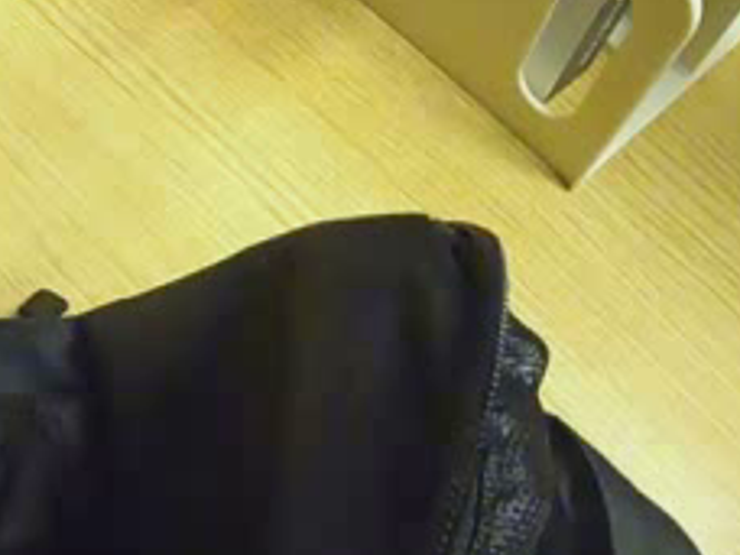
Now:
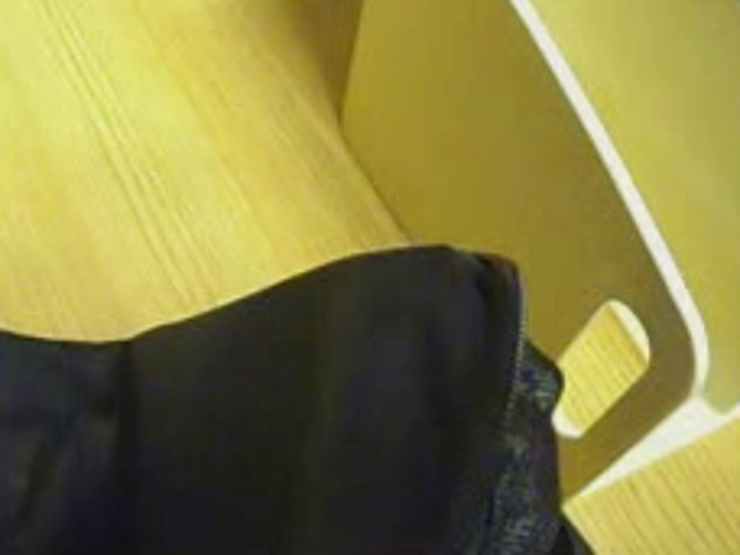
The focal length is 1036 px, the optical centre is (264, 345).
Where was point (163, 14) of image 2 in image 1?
out of view
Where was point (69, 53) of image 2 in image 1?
out of view
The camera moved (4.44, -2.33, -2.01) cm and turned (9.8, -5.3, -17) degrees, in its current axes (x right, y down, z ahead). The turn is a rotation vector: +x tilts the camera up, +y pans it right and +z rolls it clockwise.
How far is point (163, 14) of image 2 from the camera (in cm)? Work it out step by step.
Same point in image 1: out of view, so can't triangulate
Depth by eye ≈ 48.3 cm
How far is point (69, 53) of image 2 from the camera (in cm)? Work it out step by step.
Same point in image 1: out of view, so can't triangulate
Depth by eye ≈ 46.6 cm
